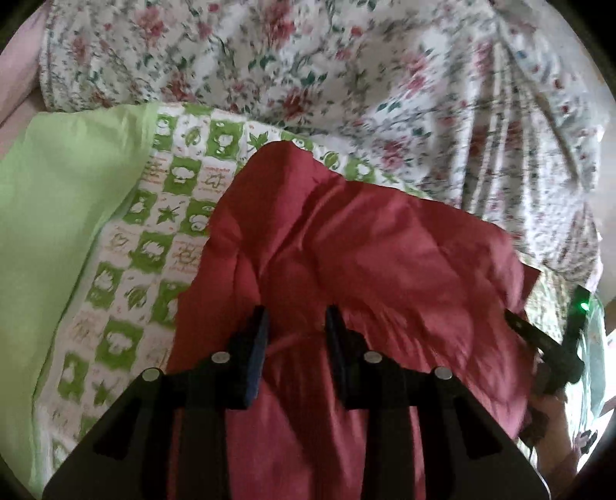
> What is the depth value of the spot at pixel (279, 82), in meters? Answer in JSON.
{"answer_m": 0.204}
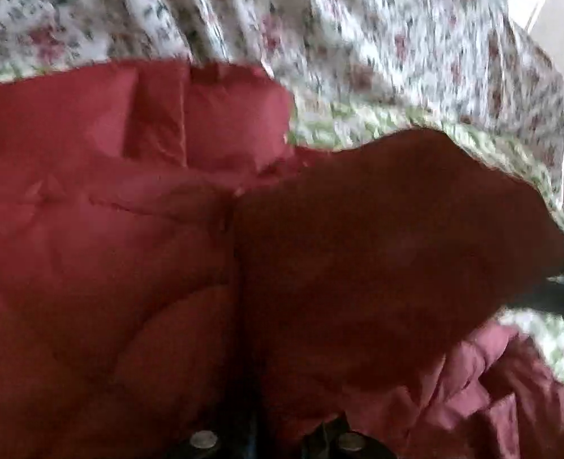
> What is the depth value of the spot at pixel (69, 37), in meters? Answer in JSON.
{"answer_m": 0.246}
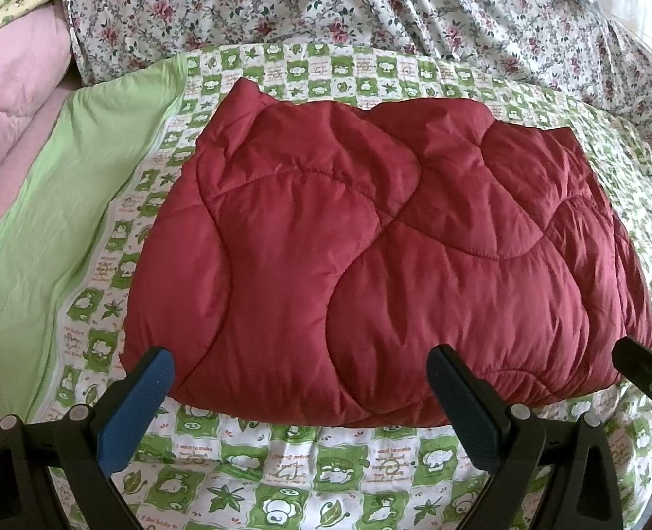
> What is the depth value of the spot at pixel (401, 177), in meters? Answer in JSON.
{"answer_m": 0.220}
